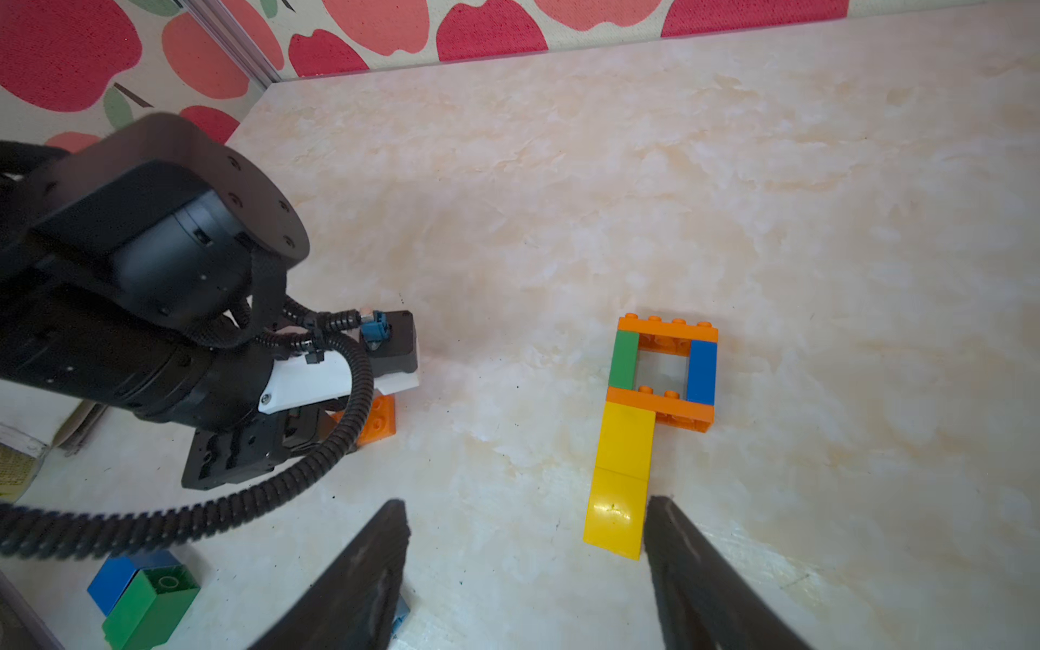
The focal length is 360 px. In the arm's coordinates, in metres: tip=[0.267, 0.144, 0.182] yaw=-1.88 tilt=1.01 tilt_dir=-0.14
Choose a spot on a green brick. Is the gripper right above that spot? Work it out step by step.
Green brick: at (624, 360)
Where the gripper would land: (589, 531)
Gap right in the picture: about 0.033 m
Gap up in the picture: about 0.095 m
Picture right, in the arm's axes = (cos(yaw), sin(yaw)) = (cos(-1.88), sin(-1.88)) = (-0.304, -0.953)
Picture up, in the arm's axes = (-sin(yaw), cos(yaw)) = (0.953, -0.304)
Move = gap right * picture right + gap up * picture up = 0.033 * (-0.304, -0.953) + 0.095 * (0.953, -0.304) = (0.081, -0.060) m
Goal = tip + move = (0.267, 0.144) + (0.081, -0.060) = (0.348, 0.084) m
Distance to move = sqrt(0.081^2 + (-0.060)^2) = 0.101 m
Lined up (within 0.02 m)? 0.101 >= 0.02, so no
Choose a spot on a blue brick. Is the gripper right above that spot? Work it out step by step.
Blue brick: at (703, 372)
Where the gripper would land: (589, 531)
Gap right in the picture: about 0.080 m
Gap up in the picture: about 0.082 m
Picture right, in the arm's axes = (cos(yaw), sin(yaw)) = (cos(-1.88), sin(-1.88)) = (-0.304, -0.953)
Picture up, in the arm's axes = (-sin(yaw), cos(yaw)) = (0.953, -0.304)
Move = gap right * picture right + gap up * picture up = 0.080 * (-0.304, -0.953) + 0.082 * (0.953, -0.304) = (0.054, -0.101) m
Goal = tip + move = (0.267, 0.144) + (0.054, -0.101) = (0.321, 0.043) m
Distance to move = sqrt(0.054^2 + (-0.101)^2) = 0.115 m
Lined up (within 0.02 m)? 0.115 >= 0.02, so no
